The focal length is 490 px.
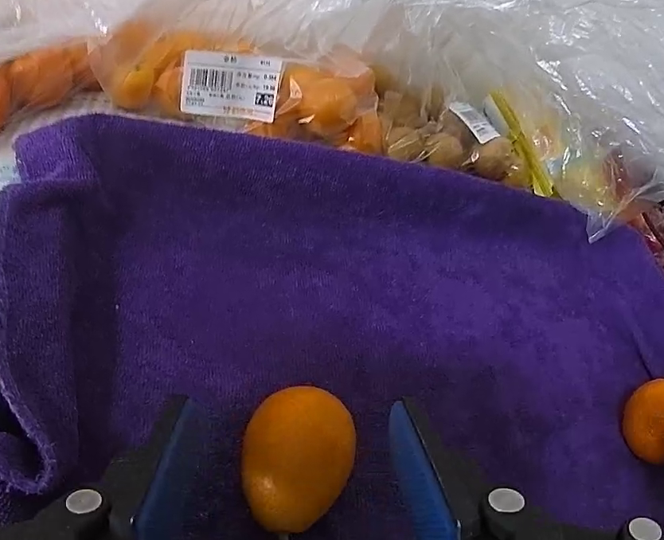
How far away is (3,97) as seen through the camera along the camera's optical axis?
0.673ft

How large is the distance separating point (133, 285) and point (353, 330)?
0.09 metres

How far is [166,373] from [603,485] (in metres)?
0.19

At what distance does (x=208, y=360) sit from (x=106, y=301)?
1.67 inches

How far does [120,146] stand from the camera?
0.18 m

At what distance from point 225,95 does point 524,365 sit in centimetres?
20.9

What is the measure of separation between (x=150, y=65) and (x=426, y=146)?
0.552 feet

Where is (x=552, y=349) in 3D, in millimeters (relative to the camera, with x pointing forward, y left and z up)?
(226, -111, -39)

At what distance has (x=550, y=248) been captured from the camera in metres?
0.27

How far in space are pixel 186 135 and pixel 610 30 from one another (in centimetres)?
19.8

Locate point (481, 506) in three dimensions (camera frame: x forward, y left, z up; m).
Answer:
(0.073, -0.026, -0.040)

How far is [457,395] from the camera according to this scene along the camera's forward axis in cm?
18.7

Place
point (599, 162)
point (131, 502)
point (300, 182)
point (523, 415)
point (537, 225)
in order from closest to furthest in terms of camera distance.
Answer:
1. point (131, 502)
2. point (523, 415)
3. point (300, 182)
4. point (599, 162)
5. point (537, 225)

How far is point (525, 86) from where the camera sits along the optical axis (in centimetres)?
25.6

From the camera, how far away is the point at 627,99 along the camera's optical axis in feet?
0.65

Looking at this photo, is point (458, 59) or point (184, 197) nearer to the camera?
point (184, 197)

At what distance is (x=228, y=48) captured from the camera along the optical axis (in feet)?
0.80

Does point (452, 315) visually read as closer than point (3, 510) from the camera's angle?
No

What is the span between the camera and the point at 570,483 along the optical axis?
0.565ft

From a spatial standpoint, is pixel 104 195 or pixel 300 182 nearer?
pixel 104 195

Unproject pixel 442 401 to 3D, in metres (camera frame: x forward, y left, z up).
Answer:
(0.183, -0.043, -0.051)

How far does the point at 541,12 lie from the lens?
0.676 ft

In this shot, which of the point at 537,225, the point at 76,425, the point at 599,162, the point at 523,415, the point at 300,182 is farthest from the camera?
the point at 537,225
